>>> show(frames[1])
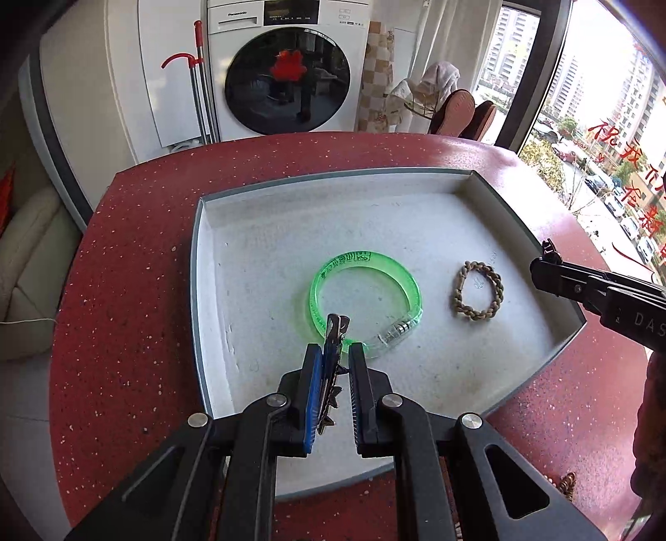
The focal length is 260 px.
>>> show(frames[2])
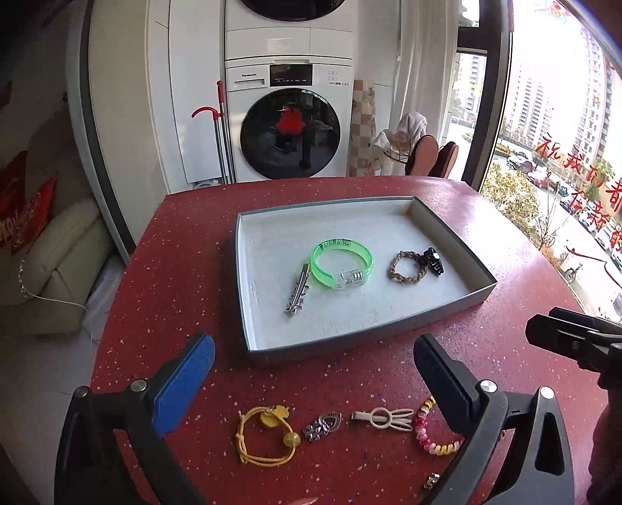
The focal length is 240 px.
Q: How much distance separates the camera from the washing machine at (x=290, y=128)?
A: 99.8 cm.
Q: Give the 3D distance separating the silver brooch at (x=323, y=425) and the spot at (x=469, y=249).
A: 27.7 cm.
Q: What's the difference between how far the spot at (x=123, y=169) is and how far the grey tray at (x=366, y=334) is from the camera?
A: 46.2 cm.
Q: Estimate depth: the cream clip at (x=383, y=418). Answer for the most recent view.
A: 16.3 cm.
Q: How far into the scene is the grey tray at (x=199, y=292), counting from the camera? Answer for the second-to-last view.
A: 14.0 cm.
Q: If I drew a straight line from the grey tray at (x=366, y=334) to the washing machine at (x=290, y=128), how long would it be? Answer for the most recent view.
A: 107.9 cm.
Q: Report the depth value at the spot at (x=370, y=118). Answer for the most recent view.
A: 110.3 cm.
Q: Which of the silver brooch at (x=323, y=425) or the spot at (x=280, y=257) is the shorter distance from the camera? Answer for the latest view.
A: The silver brooch at (x=323, y=425).
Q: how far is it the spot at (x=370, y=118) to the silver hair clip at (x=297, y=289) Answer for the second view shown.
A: 123.0 cm.
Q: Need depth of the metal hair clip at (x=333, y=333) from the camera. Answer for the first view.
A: 12.8 cm.
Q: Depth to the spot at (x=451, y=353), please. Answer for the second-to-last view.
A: 15.6 cm.
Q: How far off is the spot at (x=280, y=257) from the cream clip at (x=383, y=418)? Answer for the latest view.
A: 21.7 cm.
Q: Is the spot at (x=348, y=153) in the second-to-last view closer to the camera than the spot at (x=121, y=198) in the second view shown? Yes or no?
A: Yes.
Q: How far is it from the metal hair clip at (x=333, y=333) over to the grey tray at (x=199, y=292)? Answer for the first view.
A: 8.4 cm.
